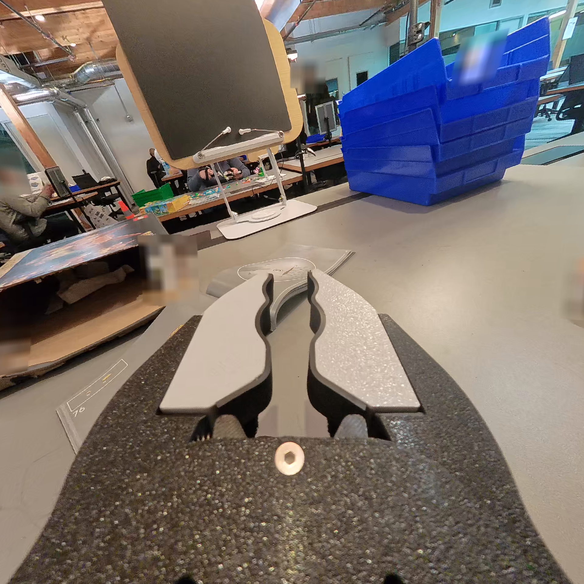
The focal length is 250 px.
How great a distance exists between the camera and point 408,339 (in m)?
0.08

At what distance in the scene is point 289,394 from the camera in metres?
0.19

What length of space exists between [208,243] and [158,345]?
32.5cm

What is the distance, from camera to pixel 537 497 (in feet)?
0.39

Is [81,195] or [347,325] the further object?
[81,195]

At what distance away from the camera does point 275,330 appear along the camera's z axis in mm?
260

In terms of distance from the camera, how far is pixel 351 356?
0.08m

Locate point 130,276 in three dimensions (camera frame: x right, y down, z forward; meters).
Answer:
(-0.318, -0.031, 0.483)

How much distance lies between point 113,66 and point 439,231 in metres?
7.17

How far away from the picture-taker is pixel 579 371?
0.534ft

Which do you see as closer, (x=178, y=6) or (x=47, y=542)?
(x=47, y=542)

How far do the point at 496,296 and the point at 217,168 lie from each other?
7.818 ft

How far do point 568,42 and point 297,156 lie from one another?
6.67 metres

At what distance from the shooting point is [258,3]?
3.80 meters

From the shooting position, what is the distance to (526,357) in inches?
7.02

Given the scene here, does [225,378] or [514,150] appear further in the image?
[514,150]

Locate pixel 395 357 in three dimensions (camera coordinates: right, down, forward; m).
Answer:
(0.032, 0.020, 0.076)

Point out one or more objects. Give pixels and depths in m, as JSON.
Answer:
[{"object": "white stand", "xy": [242, 148], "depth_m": 0.546}, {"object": "grey table", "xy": [442, 284], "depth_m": 0.264}, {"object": "grey booklet", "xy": [284, 262], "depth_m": 0.362}, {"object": "open cardboard box", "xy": [63, 284], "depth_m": 0.433}]
